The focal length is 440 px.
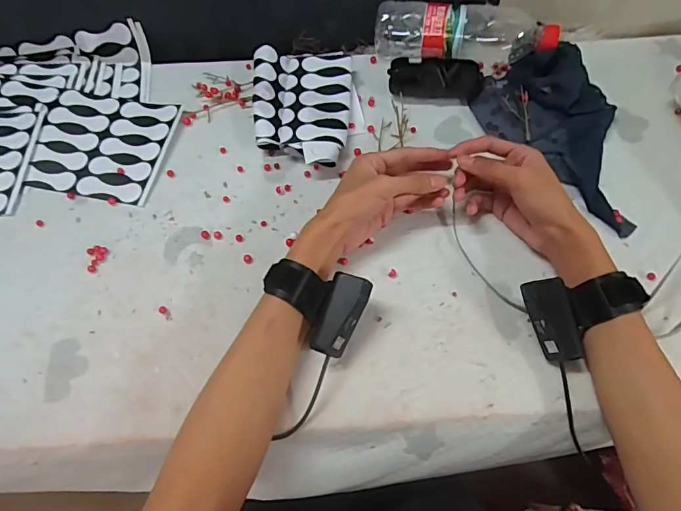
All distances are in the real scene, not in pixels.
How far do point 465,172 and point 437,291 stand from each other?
0.12 metres

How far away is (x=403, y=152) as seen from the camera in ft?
1.47

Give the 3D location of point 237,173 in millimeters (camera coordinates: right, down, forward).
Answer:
(-117, -94, 499)

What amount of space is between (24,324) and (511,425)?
0.46 m

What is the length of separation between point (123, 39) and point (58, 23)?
2.90 inches

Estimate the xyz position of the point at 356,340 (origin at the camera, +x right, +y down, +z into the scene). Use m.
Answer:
(0.015, 0.079, 0.407)

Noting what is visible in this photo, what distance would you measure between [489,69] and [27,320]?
0.59 m

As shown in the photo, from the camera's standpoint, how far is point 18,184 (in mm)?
487

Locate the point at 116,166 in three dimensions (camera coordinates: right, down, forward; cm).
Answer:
(-25.6, -10.2, 50.2)

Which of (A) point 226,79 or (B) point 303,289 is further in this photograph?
(A) point 226,79

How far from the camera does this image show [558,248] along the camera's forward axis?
40.3 cm

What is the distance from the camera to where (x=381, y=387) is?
389mm

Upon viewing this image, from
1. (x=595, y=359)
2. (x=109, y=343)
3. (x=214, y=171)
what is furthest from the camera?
(x=214, y=171)

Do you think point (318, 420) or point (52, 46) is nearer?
point (318, 420)

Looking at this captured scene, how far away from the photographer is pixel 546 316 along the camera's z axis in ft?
1.23

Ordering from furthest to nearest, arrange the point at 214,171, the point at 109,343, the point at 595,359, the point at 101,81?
the point at 101,81
the point at 214,171
the point at 109,343
the point at 595,359

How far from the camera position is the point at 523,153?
1.411 ft

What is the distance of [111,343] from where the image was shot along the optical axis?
1.351 ft

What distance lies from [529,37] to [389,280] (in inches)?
13.76

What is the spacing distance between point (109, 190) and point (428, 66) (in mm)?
402

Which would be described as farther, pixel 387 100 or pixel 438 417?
pixel 387 100

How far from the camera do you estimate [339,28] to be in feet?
1.95

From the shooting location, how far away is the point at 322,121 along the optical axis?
0.50 m
